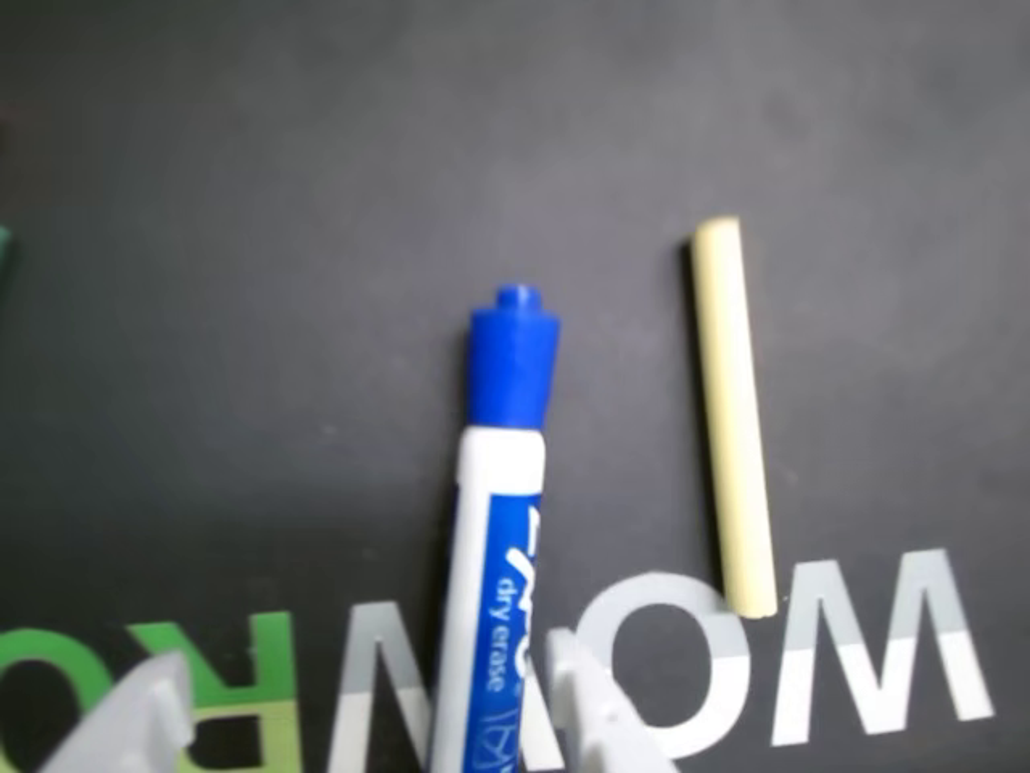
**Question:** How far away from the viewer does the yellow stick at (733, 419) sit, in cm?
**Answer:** The depth is 11.2 cm.

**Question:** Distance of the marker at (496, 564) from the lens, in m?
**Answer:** I'd estimate 0.102 m.

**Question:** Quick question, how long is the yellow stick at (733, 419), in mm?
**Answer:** Around 79 mm, longest side.

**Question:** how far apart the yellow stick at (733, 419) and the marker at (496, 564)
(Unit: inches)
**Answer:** The distance is about 2.2 in.

